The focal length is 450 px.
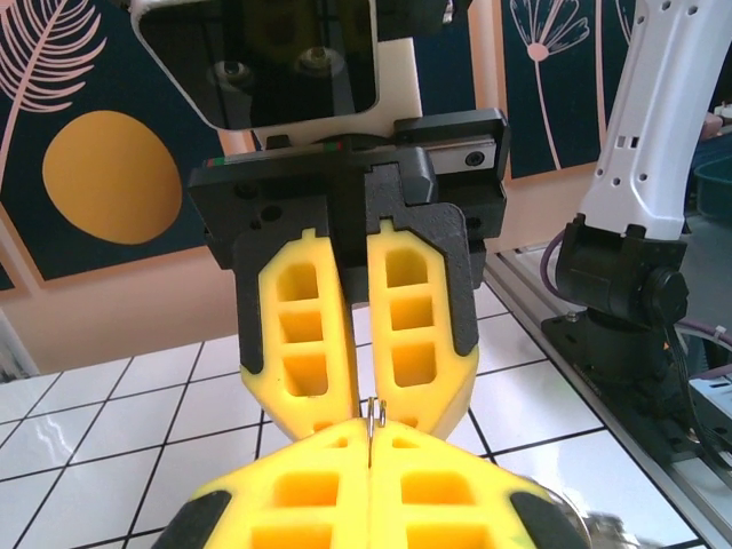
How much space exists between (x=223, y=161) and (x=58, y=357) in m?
0.733

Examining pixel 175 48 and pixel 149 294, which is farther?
pixel 149 294

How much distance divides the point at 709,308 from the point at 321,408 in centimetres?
53.8

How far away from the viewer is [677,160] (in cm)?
31.9

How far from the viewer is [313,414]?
0.106m

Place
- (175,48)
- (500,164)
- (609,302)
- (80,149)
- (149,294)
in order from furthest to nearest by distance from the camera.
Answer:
(149,294) → (80,149) → (609,302) → (500,164) → (175,48)

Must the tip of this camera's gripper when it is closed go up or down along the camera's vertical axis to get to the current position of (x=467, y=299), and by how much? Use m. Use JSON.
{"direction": "up", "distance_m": 0.029}

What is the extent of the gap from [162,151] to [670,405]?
63.2 centimetres

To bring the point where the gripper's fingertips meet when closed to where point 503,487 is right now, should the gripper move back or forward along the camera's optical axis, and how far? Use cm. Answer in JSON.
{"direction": "back", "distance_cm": 2.8}

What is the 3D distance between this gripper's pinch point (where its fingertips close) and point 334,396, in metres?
0.017

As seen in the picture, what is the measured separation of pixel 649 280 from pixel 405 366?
0.986ft

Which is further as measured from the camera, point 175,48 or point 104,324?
point 104,324

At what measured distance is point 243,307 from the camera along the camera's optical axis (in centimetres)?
11.6

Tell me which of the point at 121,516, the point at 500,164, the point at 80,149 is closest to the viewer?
the point at 500,164

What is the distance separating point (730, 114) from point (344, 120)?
0.899 meters

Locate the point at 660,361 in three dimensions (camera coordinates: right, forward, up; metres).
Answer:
(0.255, 0.385, -0.073)

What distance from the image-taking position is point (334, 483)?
7.2 centimetres

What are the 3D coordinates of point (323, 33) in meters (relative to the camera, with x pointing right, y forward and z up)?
(-0.008, 0.087, 0.047)

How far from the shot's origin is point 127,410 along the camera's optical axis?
0.514 metres

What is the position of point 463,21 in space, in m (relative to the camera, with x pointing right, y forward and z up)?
(0.129, 0.578, 0.329)

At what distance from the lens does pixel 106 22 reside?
539 mm

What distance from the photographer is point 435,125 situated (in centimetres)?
13.7

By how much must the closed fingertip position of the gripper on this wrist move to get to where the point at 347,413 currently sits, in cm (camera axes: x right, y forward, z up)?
(-0.5, 1.2, 0.2)

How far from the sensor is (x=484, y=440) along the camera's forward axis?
1.255 feet

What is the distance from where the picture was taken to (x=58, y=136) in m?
0.582

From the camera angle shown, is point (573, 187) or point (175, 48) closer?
point (175, 48)

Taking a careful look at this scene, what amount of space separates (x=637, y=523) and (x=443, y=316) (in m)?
0.290
